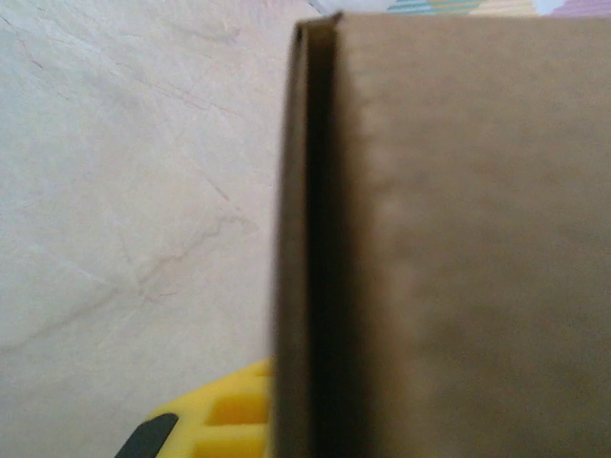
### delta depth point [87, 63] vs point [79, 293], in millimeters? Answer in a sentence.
Point [87, 63] is 36 mm farther back.

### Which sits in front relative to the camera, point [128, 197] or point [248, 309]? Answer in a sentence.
The closer one is point [128, 197].

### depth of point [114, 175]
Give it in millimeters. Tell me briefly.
Roughly 152 mm.

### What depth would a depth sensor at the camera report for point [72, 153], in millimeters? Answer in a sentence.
Its depth is about 142 mm.

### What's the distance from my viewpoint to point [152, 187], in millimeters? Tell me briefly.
About 163 mm from the camera.

